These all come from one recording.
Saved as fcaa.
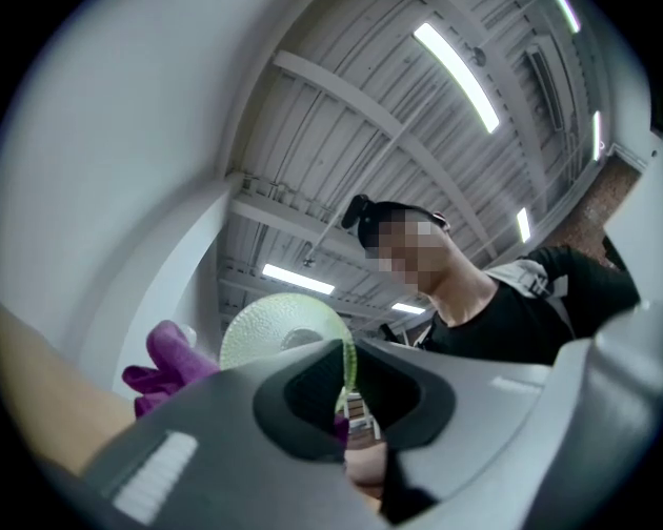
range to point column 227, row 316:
3.4 meters
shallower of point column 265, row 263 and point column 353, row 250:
point column 353, row 250
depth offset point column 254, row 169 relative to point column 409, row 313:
-2.6 meters
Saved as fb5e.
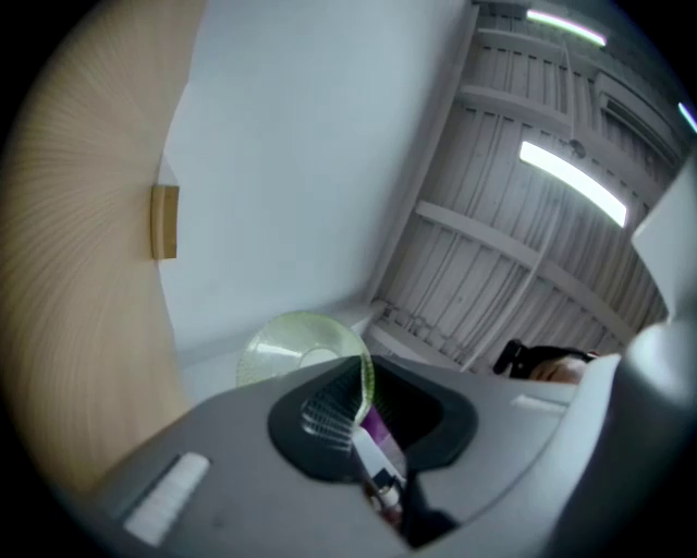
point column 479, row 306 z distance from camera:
1.5 meters
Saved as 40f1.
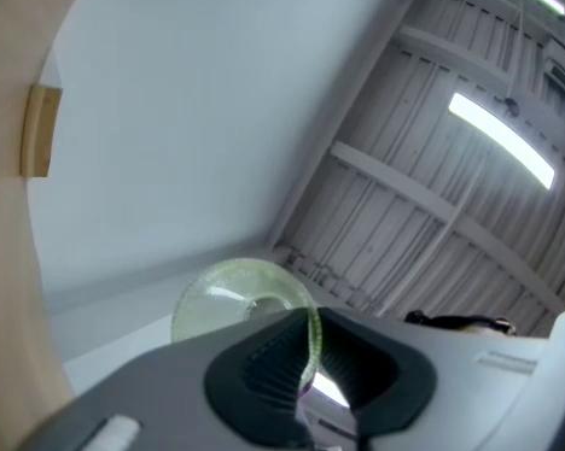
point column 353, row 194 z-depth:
1.8 meters
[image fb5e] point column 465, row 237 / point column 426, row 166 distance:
0.8 meters
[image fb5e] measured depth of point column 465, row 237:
1.6 meters
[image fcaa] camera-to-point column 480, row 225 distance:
1.9 meters
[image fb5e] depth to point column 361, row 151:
0.9 meters
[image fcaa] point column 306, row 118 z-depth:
1.2 meters
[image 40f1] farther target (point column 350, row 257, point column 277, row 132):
point column 350, row 257
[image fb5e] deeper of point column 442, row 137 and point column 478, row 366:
point column 478, row 366
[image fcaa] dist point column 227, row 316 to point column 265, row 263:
2.0 meters
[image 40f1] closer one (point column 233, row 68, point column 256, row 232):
point column 233, row 68
